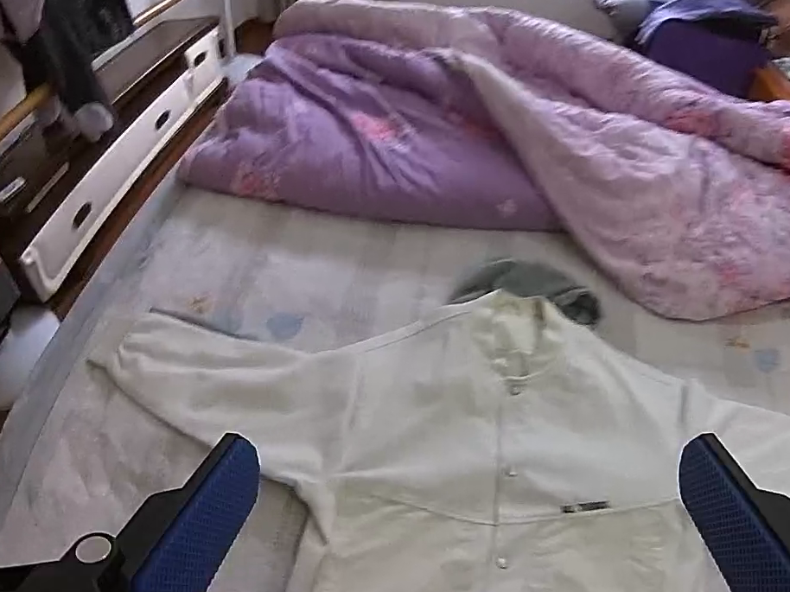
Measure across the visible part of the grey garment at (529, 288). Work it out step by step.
Physical size ≈ 22.6 cm
Opposite edges: (465, 278), (598, 300)
Size in the image = √((598 − 465)² + (300 − 278)²) = 135 px
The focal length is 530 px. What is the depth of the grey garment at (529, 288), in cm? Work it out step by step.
Distance = focal length × physical size ÷ size in the image = 530 × 22.6 ÷ 135 = 88.7 cm
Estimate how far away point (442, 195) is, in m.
0.969
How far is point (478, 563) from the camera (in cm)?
56.4
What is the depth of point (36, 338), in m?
1.202
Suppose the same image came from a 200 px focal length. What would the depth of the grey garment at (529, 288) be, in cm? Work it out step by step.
Distance = focal length × physical size ÷ size in the image = 200 × 22.6 ÷ 135 = 33.5 cm
